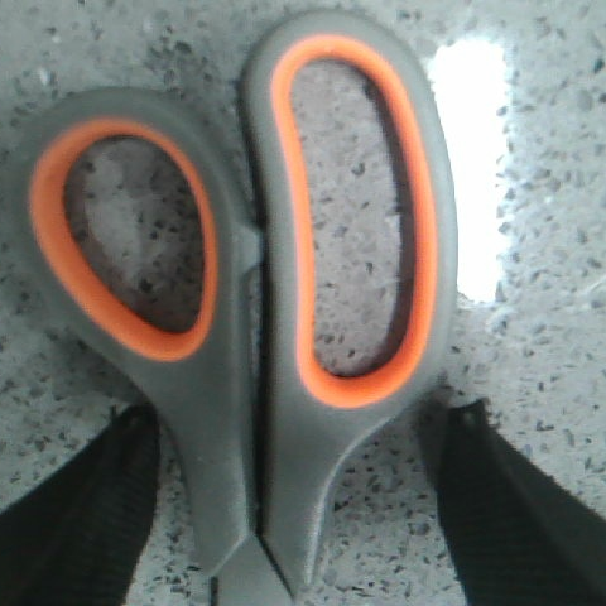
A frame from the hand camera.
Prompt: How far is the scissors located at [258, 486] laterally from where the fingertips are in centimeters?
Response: Left by 0.9 cm.

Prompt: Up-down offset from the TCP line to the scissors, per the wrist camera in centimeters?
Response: Down by 0.9 cm.

